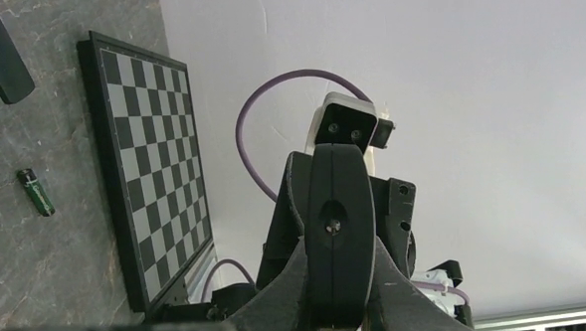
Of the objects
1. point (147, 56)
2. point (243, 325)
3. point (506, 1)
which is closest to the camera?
point (243, 325)

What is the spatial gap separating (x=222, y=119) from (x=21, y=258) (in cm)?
48.5

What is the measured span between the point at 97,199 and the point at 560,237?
0.847 meters

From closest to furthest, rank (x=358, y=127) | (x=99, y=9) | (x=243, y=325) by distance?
(x=243, y=325) → (x=358, y=127) → (x=99, y=9)

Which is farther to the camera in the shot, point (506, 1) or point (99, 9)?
point (506, 1)

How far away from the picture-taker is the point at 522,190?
81.3 centimetres

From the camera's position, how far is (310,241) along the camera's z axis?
90 millimetres

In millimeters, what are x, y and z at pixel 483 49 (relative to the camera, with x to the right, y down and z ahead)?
(351, -216, 766)

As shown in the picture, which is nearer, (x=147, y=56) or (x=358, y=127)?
(x=358, y=127)

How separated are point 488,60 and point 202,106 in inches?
20.88

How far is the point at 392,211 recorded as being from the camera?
294 mm

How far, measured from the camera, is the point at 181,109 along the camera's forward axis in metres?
0.719

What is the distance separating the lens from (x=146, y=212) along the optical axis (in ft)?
1.767

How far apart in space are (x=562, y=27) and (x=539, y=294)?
0.549 m

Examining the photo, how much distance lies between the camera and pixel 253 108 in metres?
0.801

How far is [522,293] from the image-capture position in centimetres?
85.8

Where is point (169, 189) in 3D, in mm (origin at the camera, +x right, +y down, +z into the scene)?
(-169, 34, 621)

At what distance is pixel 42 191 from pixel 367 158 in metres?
0.269

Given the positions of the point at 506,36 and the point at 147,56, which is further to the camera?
the point at 506,36

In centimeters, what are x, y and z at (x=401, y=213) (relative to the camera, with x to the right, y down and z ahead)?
(7.6, 3.4, 29.5)

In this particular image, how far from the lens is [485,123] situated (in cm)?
79.2

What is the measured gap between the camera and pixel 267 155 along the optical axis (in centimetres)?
81.6

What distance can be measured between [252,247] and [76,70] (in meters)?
0.484
